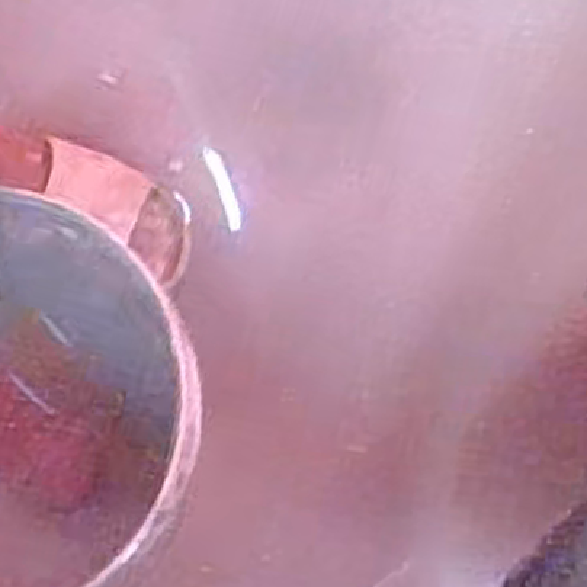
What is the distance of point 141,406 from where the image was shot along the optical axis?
2.944 ft

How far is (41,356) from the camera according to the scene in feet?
2.98

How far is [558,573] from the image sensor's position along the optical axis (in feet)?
2.69

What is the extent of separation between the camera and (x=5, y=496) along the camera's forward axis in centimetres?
86.3

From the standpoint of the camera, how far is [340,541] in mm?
1116

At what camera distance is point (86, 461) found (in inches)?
34.64

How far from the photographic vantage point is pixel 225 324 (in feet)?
4.63
